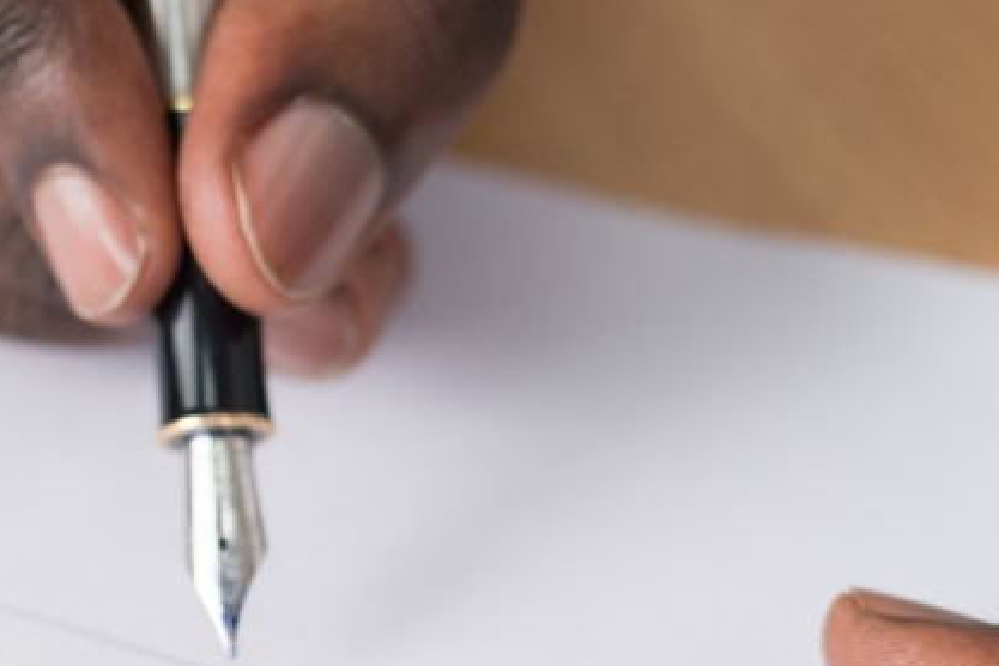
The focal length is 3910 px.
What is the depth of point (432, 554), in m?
0.33
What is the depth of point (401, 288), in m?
0.35
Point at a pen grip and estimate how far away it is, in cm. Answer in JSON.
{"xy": [207, 353], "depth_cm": 31.4}
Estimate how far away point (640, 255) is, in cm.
35.8
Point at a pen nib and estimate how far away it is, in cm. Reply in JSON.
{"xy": [223, 525], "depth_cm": 30.8}
